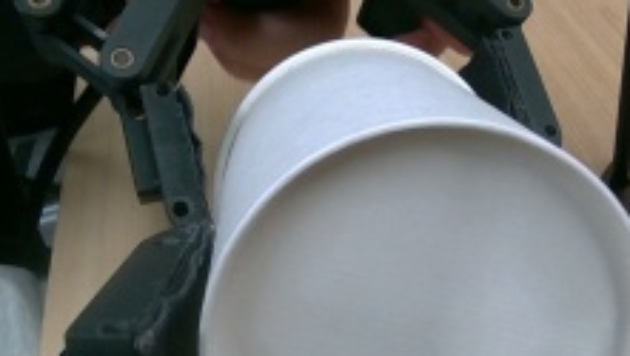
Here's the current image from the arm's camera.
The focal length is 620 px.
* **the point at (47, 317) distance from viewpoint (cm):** 30
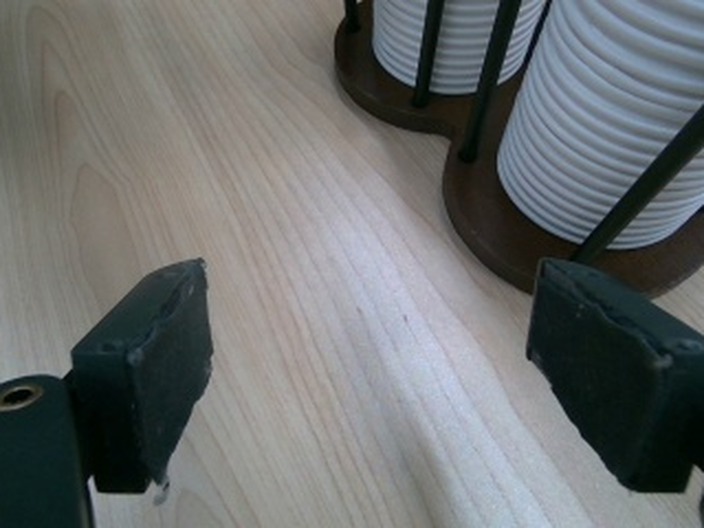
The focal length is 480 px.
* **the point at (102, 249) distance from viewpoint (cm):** 20
